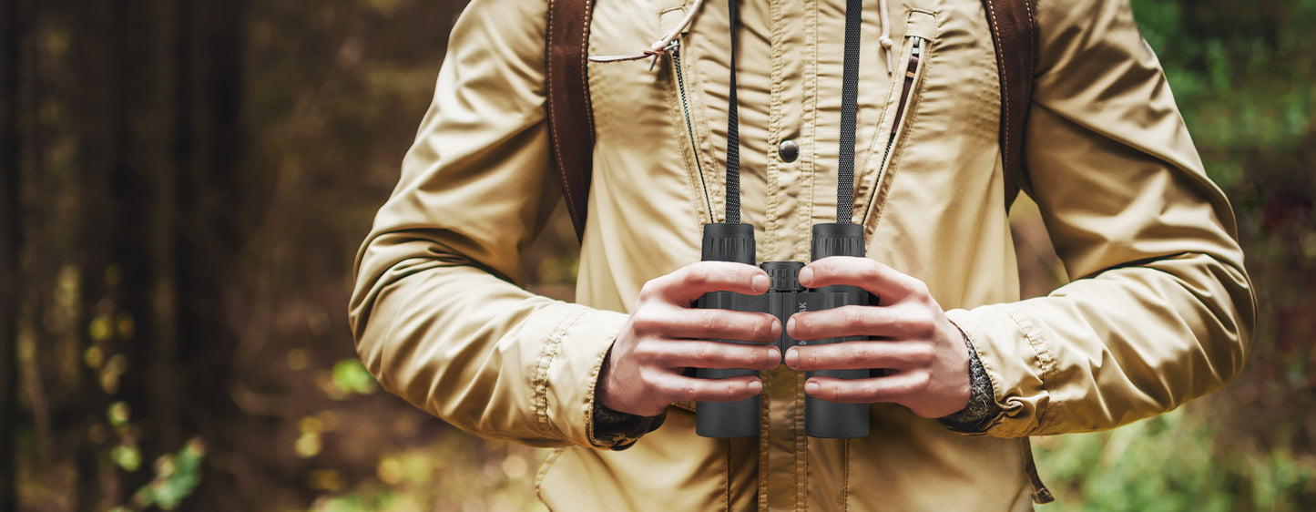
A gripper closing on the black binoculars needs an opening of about eleven centimetres.
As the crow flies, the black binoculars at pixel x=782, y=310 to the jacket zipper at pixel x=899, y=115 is nineteen centimetres.
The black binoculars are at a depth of sixty-six centimetres.
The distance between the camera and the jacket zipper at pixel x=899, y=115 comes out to seventy-five centimetres.
